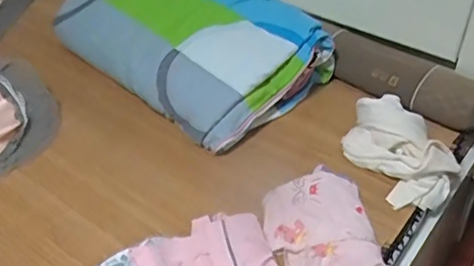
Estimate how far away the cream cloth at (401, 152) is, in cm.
102.2
